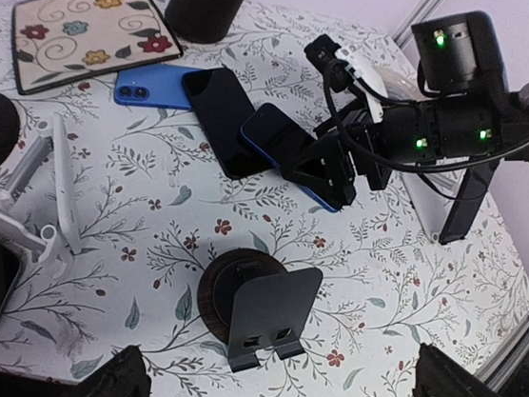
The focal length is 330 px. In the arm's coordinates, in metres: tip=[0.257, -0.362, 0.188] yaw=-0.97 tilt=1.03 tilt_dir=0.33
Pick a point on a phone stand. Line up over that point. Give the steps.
Phone stand: pixel (255, 304)
Spot straight below the gripper: (190, 368)
Gap right in the image ≈ 0.031 m
Gap up in the image ≈ 0.047 m
Image right, in the arm's axes = (cos(yaw), sin(yaw)) = (cos(-0.97), sin(-0.97)) = (0.565, -0.825)
Image up, in the arm's axes = (-sin(yaw), cos(yaw)) = (0.825, 0.565)
Move = gap right × image right + gap up × image up = 0.031 × (0.565, -0.825) + 0.047 × (0.825, 0.565) = (0.056, 0.001) m
New position = tip + move = (0.257, -0.362) + (0.056, 0.001) = (0.313, -0.361) m
Distance to move = √(0.056² + 0.001²) = 0.056 m
Lined up to begin with (within 0.02 m)? 0.056 ≥ 0.02, so no
